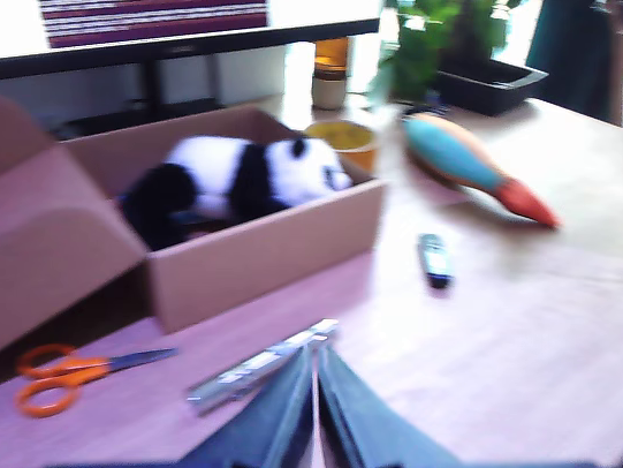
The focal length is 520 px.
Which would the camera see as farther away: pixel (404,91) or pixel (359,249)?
pixel (404,91)
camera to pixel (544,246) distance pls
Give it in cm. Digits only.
48.0
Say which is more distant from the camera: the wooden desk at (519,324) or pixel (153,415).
wooden desk at (519,324)
